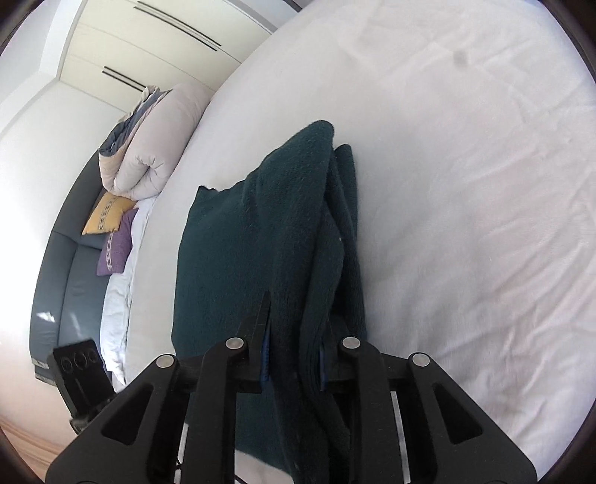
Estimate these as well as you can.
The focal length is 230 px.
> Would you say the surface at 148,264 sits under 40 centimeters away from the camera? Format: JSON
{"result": false}
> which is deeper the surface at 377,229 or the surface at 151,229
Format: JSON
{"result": "surface at 151,229"}
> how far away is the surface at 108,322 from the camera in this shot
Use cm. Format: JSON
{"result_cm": 96.5}
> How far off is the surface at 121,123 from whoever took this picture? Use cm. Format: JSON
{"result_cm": 90.7}
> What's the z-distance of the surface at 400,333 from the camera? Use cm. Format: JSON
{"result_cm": 11.7}
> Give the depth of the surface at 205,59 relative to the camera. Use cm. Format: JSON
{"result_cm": 147.9}
